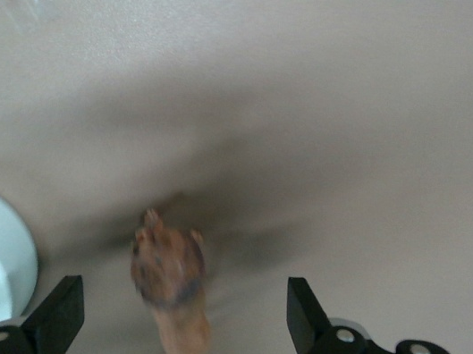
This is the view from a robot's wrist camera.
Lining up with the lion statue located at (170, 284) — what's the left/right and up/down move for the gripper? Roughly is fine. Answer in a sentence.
The in-plane displacement between the gripper axis and the lion statue located at (170, 284) amounts to 7 mm to the left and 4 mm up.

